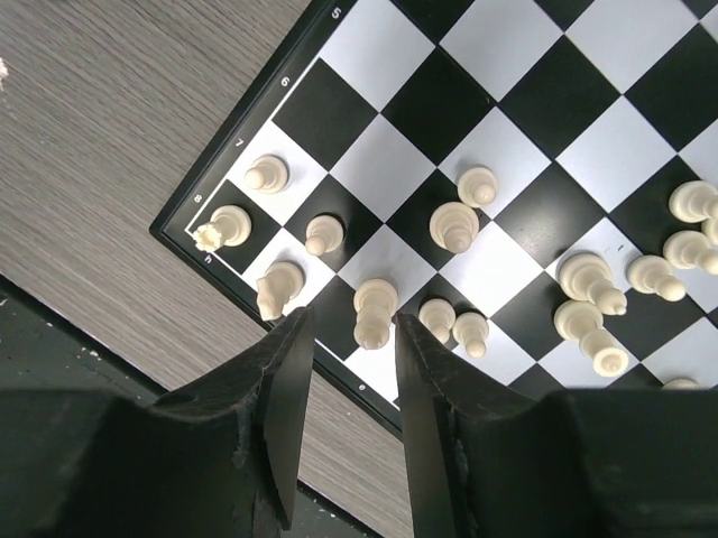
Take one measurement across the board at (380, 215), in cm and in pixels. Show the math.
Real size: about 21.6 cm
Edges: (158, 215), (672, 215)
Size in the image = 672 - 158 = 514 px
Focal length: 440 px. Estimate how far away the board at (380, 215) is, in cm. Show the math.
Depth = focal length * real size / size in the image = 440 * 21.6 / 514 = 18.5 cm
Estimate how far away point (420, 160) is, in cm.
17.6
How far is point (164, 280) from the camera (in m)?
0.226
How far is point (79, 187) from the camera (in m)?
0.215
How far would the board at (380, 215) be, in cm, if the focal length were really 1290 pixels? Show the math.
Depth = focal length * real size / size in the image = 1290 * 21.6 / 514 = 54.2 cm
